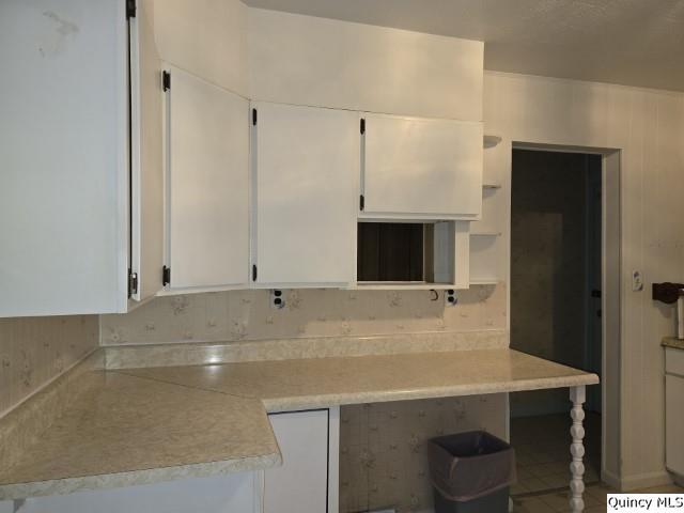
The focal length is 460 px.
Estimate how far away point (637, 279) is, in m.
2.89
